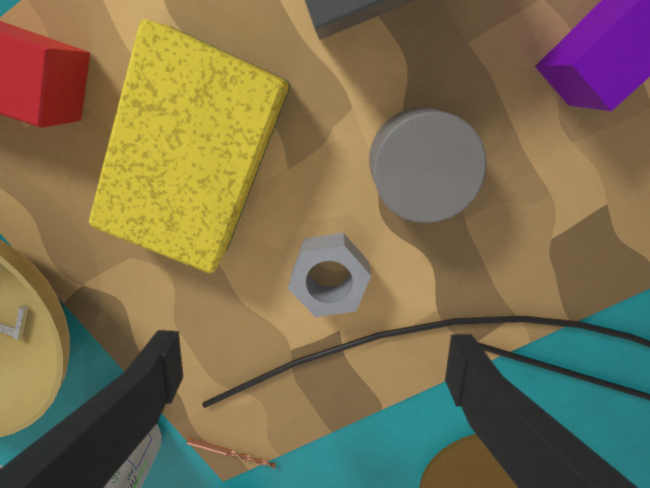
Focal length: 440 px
<question>Estimate the camera's range to the block at <601, 56>. Use inches. Round it.</question>
<answer>About 7 inches.</answer>
<question>Of the cylinder at <427, 164> and the nut at <333, 295>, is the latter farther from the camera? Answer yes or no.</question>
<answer>Yes.</answer>
<question>How far off is point <42, 24> from whoever took this picture in inches? Round it.</question>
<answer>About 8 inches.</answer>
<question>which is nearer, point <100, 97> or point <175, 96></question>
<answer>Point <175, 96>.</answer>
<question>What's the distance from my viewpoint to point <94, 128> in inches? Round it.</question>
<answer>About 9 inches.</answer>
<question>Who's farther from the camera here, point <304, 358> or the sponge at <185, 146>?</question>
<answer>Point <304, 358>.</answer>
<question>Compute the norm of the vector from the sponge at <185, 146> to the nut at <333, 295>. Use inches. Round it.</question>
<answer>About 4 inches.</answer>
<question>What's the camera's distance to point <294, 1> in inches? Round it.</question>
<answer>About 8 inches.</answer>
